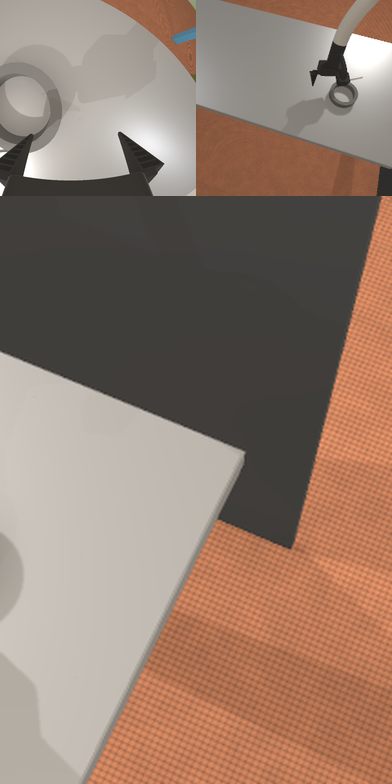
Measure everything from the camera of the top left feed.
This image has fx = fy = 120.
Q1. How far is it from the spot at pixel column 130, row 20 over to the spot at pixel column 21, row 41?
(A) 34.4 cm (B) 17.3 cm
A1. (B) 17.3 cm

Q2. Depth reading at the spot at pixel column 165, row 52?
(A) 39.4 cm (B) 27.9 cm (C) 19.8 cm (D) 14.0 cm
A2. (C) 19.8 cm

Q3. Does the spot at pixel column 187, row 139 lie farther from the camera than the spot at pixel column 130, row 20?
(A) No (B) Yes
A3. (B) Yes

